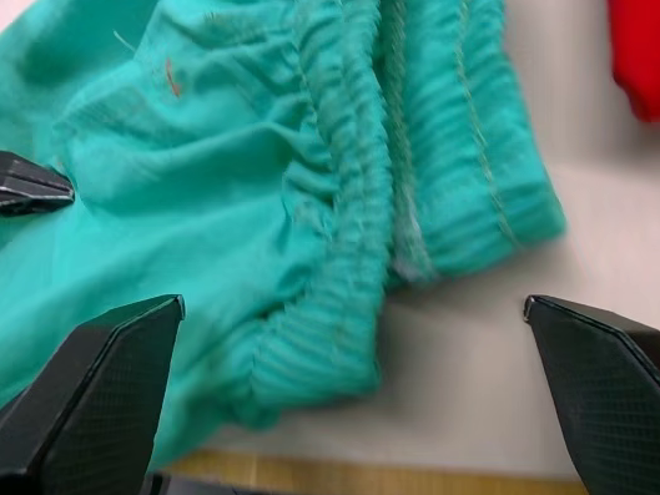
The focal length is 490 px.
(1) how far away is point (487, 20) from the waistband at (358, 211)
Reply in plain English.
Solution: A string stretched from the waistband at (358, 211) to point (487, 20) would measure 1.8 inches.
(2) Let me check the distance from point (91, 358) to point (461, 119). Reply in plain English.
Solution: The distance separating point (91, 358) and point (461, 119) is roughly 3.0 inches.
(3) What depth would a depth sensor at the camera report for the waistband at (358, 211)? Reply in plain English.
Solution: The z-distance from the camera to the waistband at (358, 211) is 3.8 inches.
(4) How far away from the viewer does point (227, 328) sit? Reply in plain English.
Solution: The photo places point (227, 328) at a depth of 4.4 inches.
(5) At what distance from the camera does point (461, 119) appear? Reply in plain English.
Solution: Point (461, 119) appears at a camera distance of 3.8 inches.
